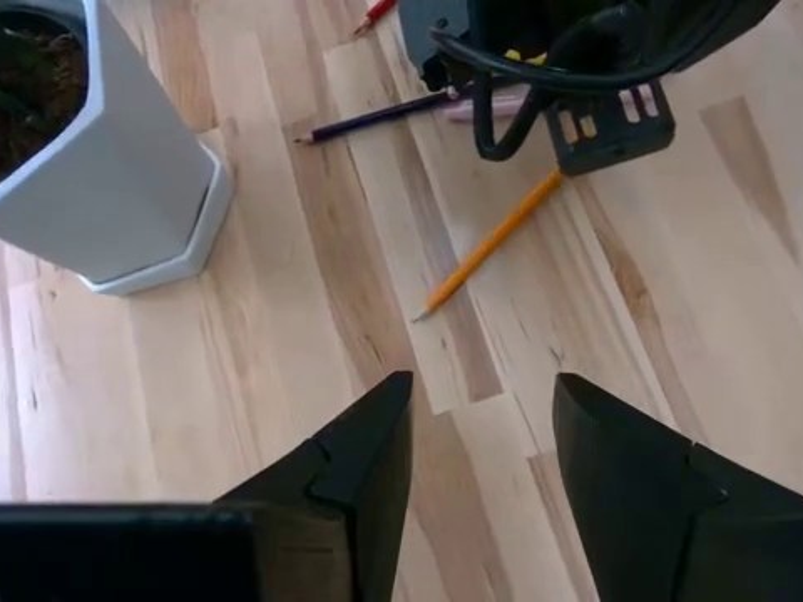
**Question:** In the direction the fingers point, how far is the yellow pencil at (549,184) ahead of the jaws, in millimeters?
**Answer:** ~267 mm

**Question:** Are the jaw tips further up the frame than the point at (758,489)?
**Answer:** yes

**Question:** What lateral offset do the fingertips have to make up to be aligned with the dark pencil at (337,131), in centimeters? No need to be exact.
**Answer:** 9 cm to the left

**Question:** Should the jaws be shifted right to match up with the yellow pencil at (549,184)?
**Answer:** yes

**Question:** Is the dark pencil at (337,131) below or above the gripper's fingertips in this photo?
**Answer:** above

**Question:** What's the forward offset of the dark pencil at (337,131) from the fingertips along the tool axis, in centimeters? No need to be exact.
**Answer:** ~31 cm

